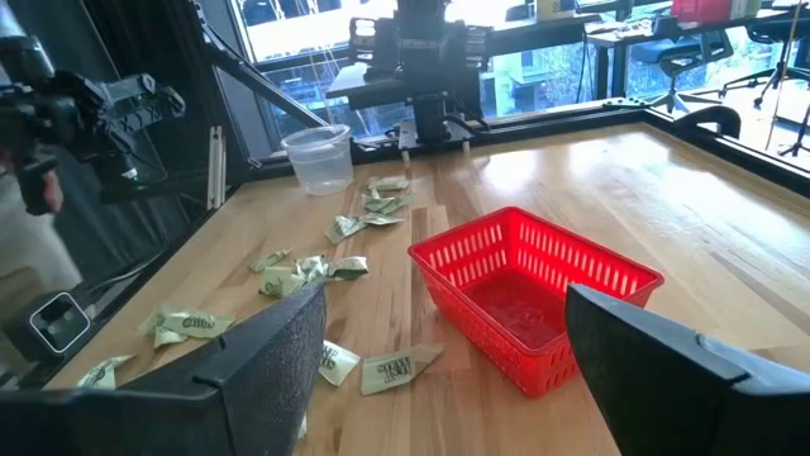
> Is the red basket at column 501, row 265 less than 55 cm from the gripper's fingertips? Write 1 for yes and 0 for no.
1
